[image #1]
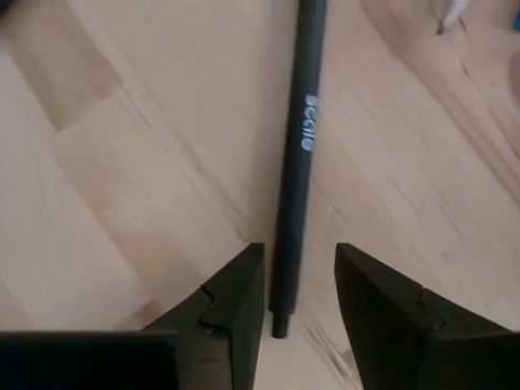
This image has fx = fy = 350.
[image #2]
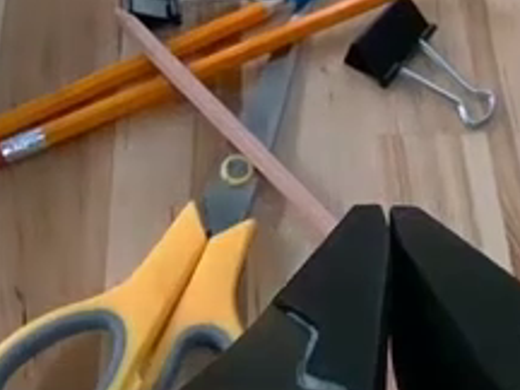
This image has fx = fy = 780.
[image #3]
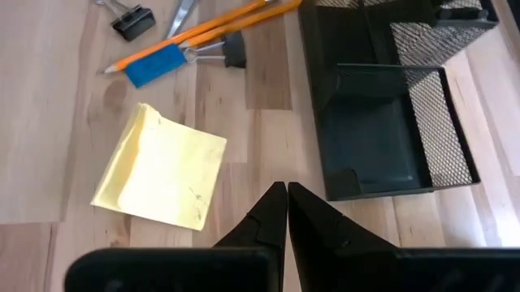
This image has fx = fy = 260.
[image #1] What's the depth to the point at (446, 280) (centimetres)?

12.2 centimeters

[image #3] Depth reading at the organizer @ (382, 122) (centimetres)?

25.3 centimeters

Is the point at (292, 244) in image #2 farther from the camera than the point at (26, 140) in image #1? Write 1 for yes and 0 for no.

1

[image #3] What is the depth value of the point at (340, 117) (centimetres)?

24.5 centimeters

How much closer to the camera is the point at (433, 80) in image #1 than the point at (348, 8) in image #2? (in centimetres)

16.6 centimeters

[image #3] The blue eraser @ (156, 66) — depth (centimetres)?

22.5 centimeters

